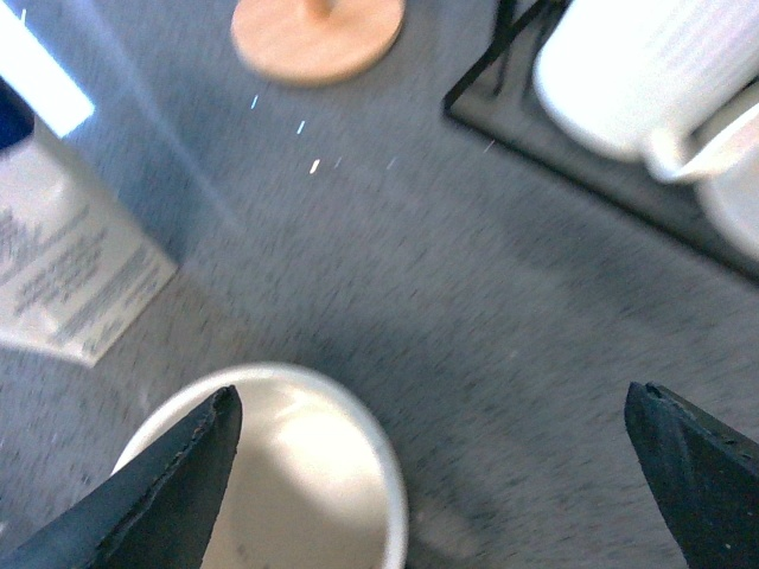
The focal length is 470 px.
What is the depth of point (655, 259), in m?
0.270
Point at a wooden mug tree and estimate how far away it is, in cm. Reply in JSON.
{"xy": [299, 42], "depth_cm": 36.3}
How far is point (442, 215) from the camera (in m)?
0.295
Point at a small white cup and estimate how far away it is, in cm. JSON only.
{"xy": [314, 498], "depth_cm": 22.8}
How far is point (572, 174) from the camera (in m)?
0.296
